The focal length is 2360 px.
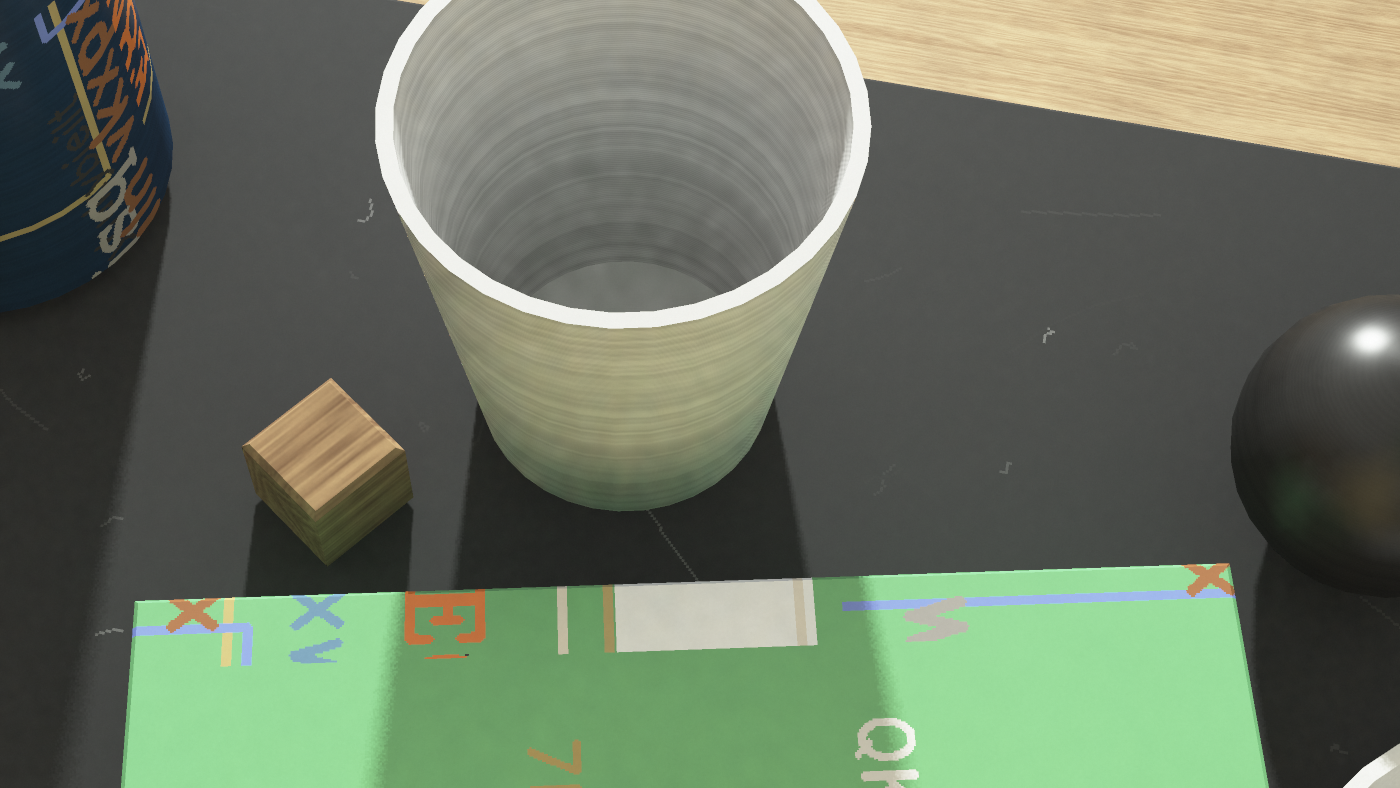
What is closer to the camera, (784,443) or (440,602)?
(440,602)

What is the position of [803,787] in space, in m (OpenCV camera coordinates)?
(0.018, 0.067, 0.398)

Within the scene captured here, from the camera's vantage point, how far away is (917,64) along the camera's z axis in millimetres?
1534

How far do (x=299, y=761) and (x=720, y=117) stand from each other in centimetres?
14.3

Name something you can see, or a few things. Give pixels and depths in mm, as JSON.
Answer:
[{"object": "block", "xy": [328, 471], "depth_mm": 441}]

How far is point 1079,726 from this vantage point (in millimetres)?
405

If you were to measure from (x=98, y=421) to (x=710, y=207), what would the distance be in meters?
0.13

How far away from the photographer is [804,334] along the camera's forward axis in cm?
48.4

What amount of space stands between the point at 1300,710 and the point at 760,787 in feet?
0.38

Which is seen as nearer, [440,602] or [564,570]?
[440,602]

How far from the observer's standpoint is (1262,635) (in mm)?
453

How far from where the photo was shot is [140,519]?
0.46 metres

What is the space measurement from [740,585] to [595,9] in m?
0.11

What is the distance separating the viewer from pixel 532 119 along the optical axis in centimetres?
44.6

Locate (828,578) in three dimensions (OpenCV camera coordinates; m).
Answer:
(0.023, 0.033, 0.418)

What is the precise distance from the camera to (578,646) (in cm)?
41.0

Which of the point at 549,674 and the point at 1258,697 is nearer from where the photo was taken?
the point at 549,674

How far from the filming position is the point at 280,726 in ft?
1.32
